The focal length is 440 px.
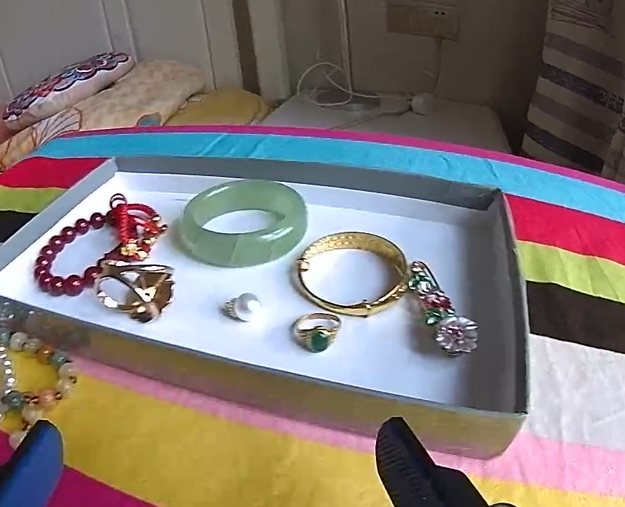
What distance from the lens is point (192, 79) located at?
107.9 centimetres

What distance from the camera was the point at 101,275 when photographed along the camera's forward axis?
0.228 m

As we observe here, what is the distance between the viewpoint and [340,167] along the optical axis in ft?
0.940

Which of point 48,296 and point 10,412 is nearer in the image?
point 10,412

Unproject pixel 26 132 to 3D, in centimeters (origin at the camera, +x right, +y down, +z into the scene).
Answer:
(-66.1, -31.6, 86.8)

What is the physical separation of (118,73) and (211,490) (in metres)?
1.098

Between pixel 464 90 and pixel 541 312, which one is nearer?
pixel 541 312

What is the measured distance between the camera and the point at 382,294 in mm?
227

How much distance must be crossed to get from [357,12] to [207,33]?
392mm

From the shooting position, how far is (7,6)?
1076 millimetres

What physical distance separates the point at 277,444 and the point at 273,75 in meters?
1.064

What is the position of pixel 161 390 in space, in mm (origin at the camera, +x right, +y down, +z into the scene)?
(-66, 60, 179)

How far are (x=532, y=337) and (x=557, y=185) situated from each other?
0.204 meters

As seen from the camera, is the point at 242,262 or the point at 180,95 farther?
the point at 180,95

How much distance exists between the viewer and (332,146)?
394mm

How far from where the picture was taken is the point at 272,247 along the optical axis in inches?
9.52

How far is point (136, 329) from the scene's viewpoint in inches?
8.15
